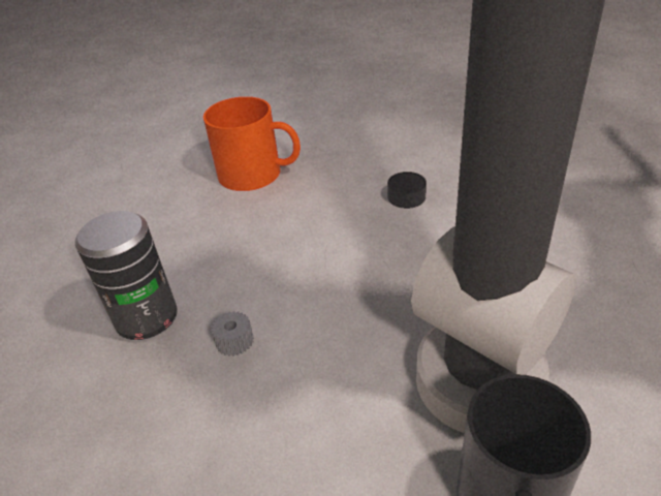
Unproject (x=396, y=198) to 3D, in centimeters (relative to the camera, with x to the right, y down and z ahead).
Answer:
(8.2, -6.1, 71.5)

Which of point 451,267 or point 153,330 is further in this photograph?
point 153,330

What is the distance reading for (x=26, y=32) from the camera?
1335 mm

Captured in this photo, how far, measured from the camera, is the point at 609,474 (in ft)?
1.455

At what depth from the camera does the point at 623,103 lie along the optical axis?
0.878m

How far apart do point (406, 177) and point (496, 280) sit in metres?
0.362

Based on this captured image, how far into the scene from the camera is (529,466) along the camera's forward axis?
1.473 ft

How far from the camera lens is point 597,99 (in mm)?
894

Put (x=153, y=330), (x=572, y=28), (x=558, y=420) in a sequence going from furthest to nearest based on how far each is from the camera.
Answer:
1. (x=153, y=330)
2. (x=558, y=420)
3. (x=572, y=28)

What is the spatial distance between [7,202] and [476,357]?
26.82 inches

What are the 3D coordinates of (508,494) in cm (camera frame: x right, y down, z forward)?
(11.2, 15.4, 35.8)

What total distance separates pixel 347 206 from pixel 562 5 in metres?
0.477

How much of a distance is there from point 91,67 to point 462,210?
1012 mm

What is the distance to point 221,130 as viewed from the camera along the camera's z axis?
0.716m

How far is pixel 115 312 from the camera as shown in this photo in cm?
55.4

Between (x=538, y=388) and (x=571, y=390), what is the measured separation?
133mm

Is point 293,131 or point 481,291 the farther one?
point 293,131

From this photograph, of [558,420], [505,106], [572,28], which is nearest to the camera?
[572,28]

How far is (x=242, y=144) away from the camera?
0.727 metres

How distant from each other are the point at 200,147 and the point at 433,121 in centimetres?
35.9

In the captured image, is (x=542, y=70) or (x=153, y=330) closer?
(x=542, y=70)

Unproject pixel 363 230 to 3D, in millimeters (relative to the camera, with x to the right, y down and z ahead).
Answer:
(39, -21, 691)

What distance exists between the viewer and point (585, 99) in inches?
35.31
